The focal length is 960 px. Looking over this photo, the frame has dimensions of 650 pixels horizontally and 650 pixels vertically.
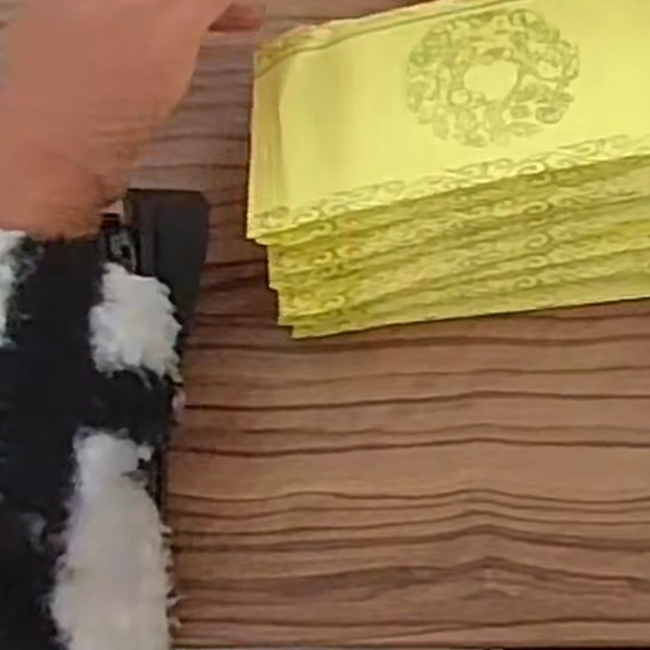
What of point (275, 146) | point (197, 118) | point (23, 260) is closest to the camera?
point (23, 260)

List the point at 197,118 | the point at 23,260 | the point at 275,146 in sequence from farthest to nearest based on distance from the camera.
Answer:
the point at 197,118 → the point at 275,146 → the point at 23,260

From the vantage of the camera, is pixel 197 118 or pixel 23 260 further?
pixel 197 118

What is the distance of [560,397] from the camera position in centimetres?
35.7

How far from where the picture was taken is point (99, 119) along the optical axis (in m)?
0.313

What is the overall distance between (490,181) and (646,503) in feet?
0.427

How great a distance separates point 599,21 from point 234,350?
18.9 centimetres

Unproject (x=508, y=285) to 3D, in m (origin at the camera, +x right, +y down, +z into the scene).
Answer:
(0.071, -0.015, 0.362)

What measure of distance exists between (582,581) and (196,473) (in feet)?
0.480

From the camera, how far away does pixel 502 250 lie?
0.347m

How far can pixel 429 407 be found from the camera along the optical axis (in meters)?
0.372

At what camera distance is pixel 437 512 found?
0.356m

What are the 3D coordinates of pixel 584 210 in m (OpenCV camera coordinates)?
(0.092, -0.041, 0.330)

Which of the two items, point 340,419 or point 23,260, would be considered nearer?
point 23,260

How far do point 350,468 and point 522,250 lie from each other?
0.104m

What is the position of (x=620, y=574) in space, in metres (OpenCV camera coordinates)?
(0.106, 0.089, 0.335)

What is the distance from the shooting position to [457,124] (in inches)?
12.83

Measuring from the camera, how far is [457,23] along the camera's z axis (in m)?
0.342

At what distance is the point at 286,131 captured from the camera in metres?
0.352

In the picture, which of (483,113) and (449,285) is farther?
(449,285)

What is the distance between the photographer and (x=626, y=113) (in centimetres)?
31.1

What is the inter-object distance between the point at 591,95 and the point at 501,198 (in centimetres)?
4.7

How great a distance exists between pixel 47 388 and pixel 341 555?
121 mm
